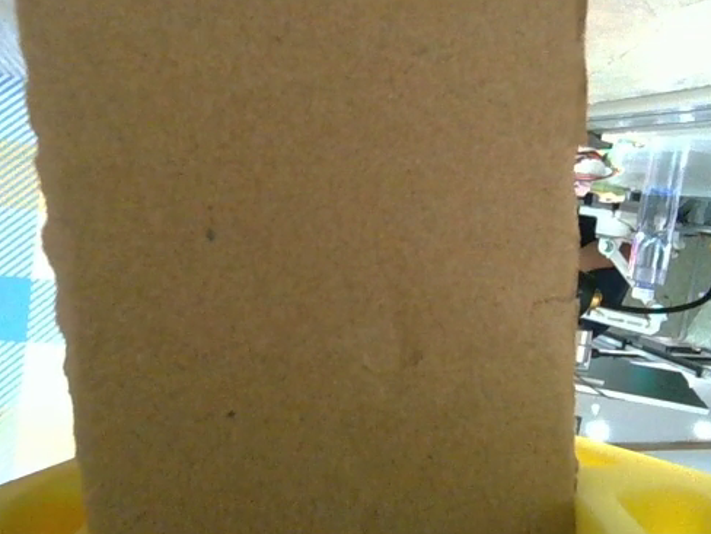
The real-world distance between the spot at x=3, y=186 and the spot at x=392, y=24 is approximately 80 centimeters.
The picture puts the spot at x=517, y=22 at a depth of 6 centimeters.
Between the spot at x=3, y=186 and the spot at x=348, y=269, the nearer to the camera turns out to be the spot at x=348, y=269.
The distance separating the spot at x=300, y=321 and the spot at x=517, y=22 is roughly 4 centimeters.
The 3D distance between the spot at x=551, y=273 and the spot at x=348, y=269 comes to 2 centimeters.
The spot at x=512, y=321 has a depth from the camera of 7 centimeters.
